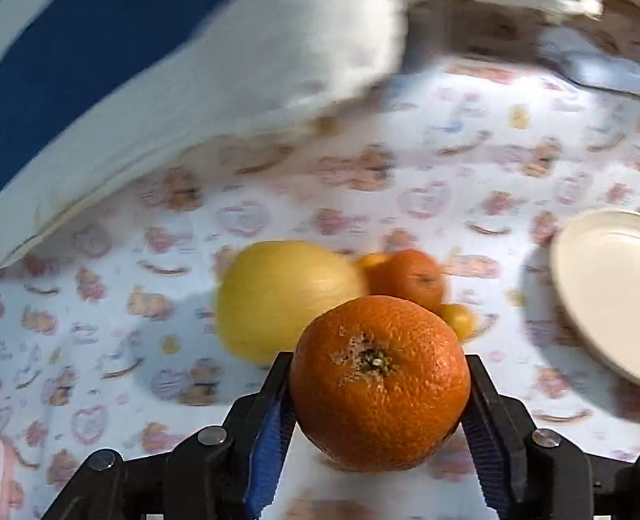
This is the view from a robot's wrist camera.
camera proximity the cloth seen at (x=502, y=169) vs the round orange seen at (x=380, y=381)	round orange
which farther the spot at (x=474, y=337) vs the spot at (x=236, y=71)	spot at (x=474, y=337)
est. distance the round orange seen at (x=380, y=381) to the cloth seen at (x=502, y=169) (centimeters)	22.9
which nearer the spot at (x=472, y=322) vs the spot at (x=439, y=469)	spot at (x=439, y=469)
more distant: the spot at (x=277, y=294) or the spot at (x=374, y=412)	spot at (x=277, y=294)
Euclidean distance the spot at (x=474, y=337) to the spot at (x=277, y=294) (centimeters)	14.3
